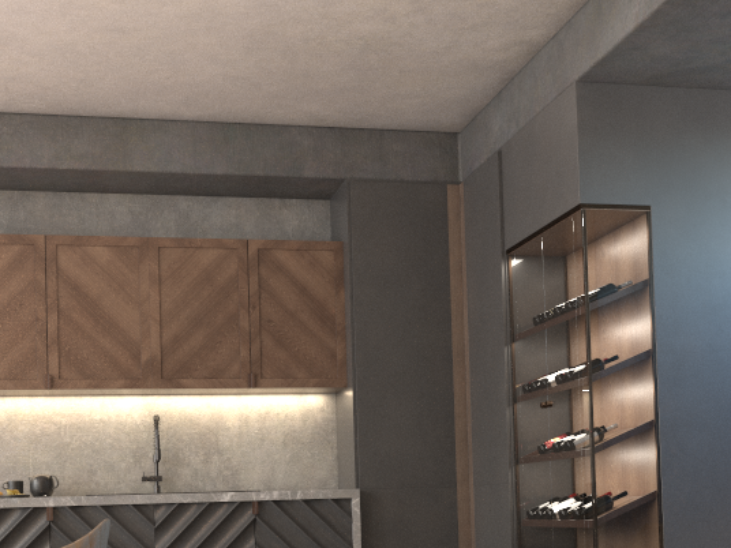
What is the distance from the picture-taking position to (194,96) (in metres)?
6.62

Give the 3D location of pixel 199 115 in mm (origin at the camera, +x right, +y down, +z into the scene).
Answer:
(-921, -868, 6920)

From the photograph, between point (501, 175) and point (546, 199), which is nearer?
point (546, 199)

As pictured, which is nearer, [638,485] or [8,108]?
[638,485]

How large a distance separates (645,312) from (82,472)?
340 cm

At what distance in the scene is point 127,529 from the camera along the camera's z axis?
251 inches

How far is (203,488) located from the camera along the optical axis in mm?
7088

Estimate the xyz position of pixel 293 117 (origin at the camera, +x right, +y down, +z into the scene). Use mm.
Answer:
(-403, -866, 7013)

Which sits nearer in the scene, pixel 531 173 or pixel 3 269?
pixel 531 173

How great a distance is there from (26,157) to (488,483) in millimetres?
3100

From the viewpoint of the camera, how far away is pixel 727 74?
222 inches

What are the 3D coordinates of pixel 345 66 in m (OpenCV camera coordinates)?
(-0.10, -1.02, 6.25)

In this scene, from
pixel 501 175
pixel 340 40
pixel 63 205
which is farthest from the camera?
pixel 63 205

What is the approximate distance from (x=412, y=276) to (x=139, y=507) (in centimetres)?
206

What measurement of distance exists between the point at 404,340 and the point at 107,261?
1.75 meters

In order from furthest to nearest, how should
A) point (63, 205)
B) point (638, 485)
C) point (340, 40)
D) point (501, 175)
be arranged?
1. point (63, 205)
2. point (501, 175)
3. point (340, 40)
4. point (638, 485)

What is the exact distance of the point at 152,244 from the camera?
6955 millimetres

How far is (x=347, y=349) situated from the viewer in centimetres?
707

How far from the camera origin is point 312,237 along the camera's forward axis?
7541mm

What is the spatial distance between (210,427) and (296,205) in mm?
1472

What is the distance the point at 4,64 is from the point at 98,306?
4.63 ft

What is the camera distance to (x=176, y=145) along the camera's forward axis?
6958 millimetres

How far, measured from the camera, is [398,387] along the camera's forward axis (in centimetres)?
695
